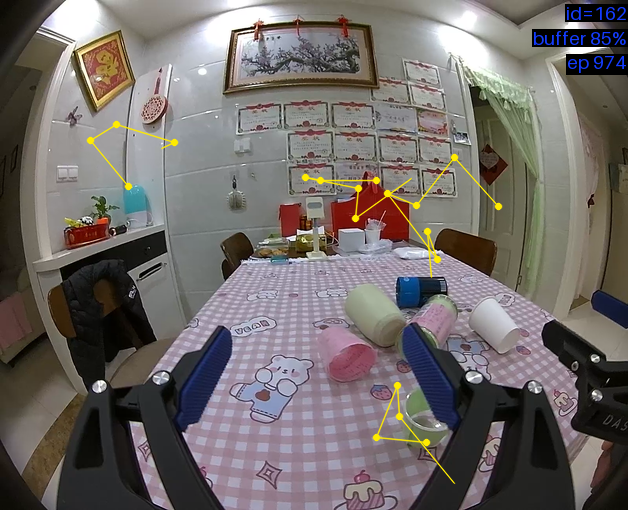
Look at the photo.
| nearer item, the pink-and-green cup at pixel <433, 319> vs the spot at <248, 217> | The pink-and-green cup at pixel <433, 319> |
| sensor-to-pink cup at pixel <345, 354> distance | 288 millimetres |
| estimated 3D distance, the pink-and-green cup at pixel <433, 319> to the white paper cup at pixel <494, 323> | 121 millimetres |
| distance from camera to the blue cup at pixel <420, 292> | 468 millimetres |
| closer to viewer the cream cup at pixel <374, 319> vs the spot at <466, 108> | The cream cup at pixel <374, 319> |
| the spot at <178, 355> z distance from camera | 341 millimetres |
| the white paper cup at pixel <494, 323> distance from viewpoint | 306 millimetres |
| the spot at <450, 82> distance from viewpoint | 1171 millimetres |
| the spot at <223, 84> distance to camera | 1142 millimetres |
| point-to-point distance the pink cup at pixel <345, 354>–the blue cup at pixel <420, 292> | 262 millimetres |
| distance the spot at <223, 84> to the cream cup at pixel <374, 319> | 1600 millimetres |
